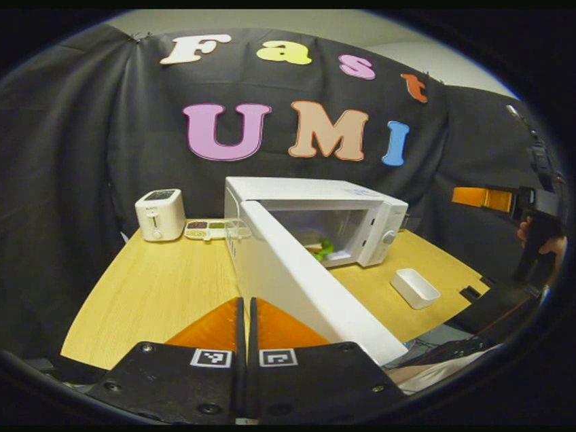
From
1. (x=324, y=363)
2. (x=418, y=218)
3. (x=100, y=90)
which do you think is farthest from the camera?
(x=418, y=218)

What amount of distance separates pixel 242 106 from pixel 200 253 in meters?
0.621

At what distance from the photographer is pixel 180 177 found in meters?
0.739

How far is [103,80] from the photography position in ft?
1.468

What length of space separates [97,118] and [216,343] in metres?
0.932

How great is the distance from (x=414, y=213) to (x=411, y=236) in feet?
0.524

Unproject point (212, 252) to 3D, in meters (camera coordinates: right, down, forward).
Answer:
(-0.214, 0.120, 0.590)

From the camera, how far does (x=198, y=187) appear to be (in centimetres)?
77.7

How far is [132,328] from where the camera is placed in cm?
27.2

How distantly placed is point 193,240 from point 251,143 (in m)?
0.461

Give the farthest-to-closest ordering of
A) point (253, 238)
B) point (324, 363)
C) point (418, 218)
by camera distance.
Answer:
point (418, 218) > point (253, 238) > point (324, 363)

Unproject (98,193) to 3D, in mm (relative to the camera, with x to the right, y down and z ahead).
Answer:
(-715, -102, 590)

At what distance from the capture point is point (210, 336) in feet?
0.292

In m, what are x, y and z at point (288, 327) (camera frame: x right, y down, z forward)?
(0.003, 0.072, 0.110)

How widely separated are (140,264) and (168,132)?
555 mm

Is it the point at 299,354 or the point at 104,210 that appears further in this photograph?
the point at 104,210

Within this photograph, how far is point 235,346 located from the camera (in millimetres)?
85

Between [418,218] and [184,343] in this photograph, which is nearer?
[184,343]

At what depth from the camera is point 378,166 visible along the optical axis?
2.854 feet

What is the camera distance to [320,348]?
80 mm

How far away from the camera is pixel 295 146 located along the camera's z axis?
0.826 metres

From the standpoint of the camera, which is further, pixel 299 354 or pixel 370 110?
pixel 370 110

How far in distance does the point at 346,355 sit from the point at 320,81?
96.7 cm
